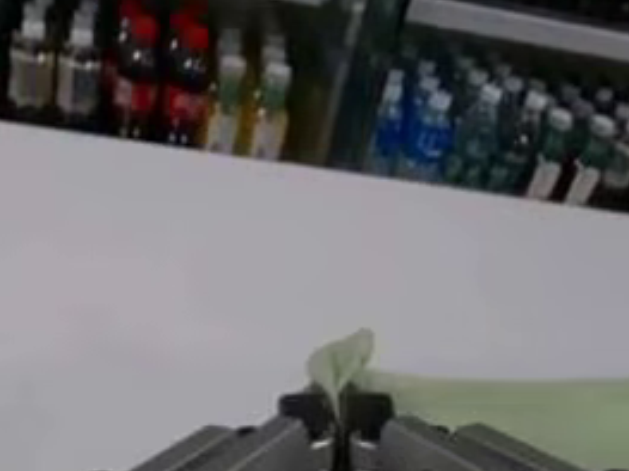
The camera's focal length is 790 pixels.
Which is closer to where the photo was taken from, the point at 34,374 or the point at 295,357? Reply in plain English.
It's the point at 34,374.
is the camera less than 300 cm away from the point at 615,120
yes
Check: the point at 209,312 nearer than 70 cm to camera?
yes
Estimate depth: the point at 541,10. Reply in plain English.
It's about 121.5 cm away.
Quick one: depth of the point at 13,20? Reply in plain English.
It's roughly 115.6 cm from the lens.
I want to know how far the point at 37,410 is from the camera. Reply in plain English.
26.9 cm.
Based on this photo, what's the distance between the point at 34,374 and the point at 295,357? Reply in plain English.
About 10.3 cm apart.
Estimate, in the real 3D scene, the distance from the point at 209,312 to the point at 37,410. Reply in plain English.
Estimated: 8.8 cm.
